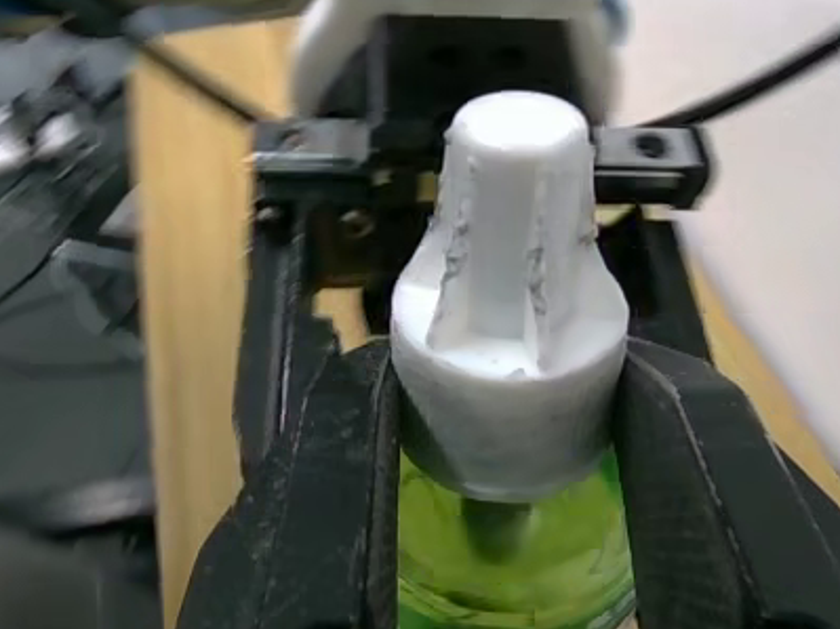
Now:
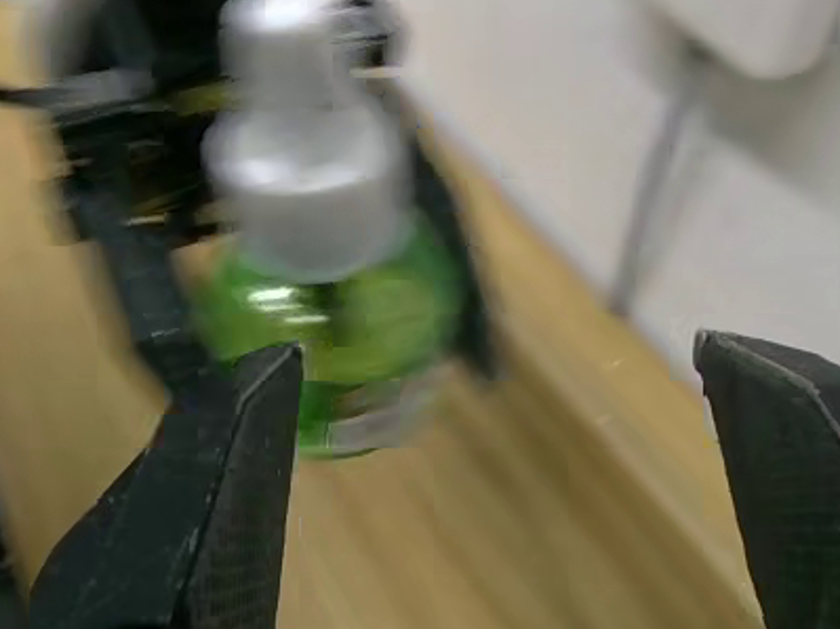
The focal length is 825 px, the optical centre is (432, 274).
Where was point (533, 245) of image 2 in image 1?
[764, 377]
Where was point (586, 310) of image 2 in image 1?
[813, 467]
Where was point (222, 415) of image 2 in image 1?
on the gripper
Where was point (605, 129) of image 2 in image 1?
out of view
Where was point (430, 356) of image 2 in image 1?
moved
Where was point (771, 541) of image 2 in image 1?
on the gripper
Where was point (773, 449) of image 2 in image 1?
on the gripper
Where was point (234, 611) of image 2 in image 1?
on the gripper
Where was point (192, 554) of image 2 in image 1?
on the gripper
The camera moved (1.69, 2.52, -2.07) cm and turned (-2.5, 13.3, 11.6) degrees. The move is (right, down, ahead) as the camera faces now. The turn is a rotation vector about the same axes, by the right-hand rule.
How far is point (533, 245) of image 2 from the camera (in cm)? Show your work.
Same point in image 1: (764, 377)
Lens distortion: small
With the camera's turn undone = (764, 377) rotated by (2.5, -13.3, -11.6) degrees = (567, 290)
Parallax in y = 290 - 245 = 45 px
Pixels from centre = 290 - 274 = 16 px
Depth = (focal length · move down - pixels from centre · move ahead) / parallax = (825 · 2.52 - 16 · (-2.07)) / 45 = (2079 - (-33.12)) / 45 = 2112.12 / 45 = 46.9 cm
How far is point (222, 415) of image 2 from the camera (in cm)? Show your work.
Same point in image 1: it moves with the camera, so can't triangulate
Depth by eye ≈ 7.8 cm
